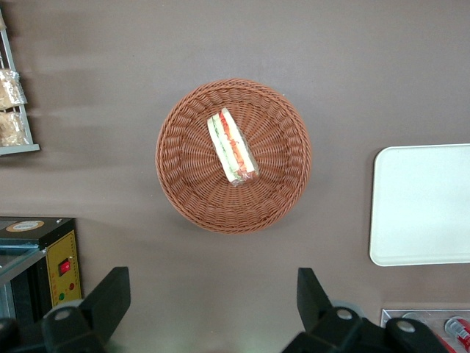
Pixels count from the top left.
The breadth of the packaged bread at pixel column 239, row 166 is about 54 mm.
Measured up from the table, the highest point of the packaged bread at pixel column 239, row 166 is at 131 mm.
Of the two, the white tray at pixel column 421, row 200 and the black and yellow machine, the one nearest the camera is the black and yellow machine.
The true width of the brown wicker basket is 292 mm.
